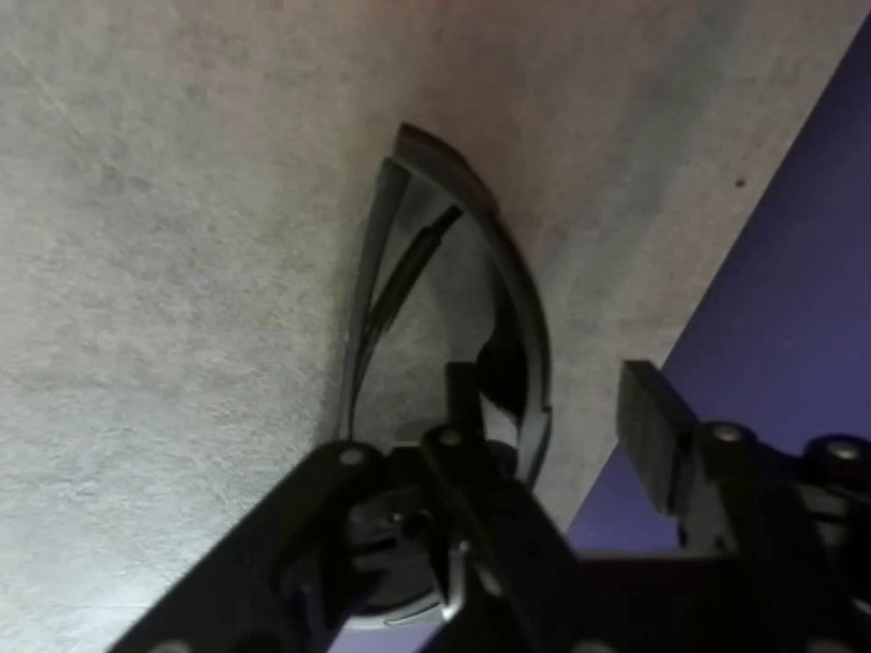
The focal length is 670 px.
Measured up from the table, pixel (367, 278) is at 0 mm.
